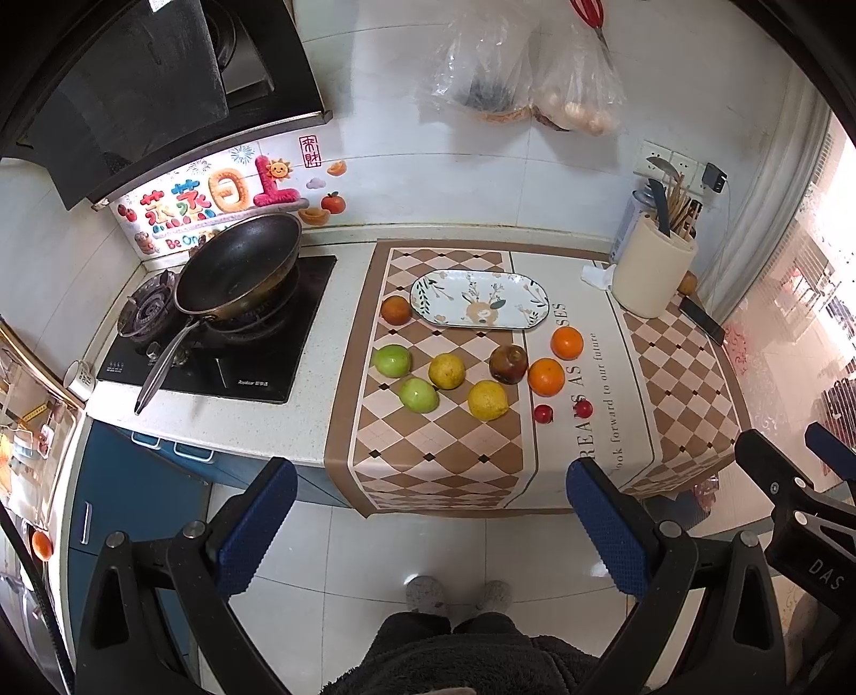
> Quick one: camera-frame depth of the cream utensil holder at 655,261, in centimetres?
52 cm
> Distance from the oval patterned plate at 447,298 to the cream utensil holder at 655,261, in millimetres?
445 mm
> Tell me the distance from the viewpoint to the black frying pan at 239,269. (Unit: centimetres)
65 cm
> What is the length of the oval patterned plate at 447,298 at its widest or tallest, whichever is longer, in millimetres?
278 mm
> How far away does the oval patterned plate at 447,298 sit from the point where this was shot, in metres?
0.66 m
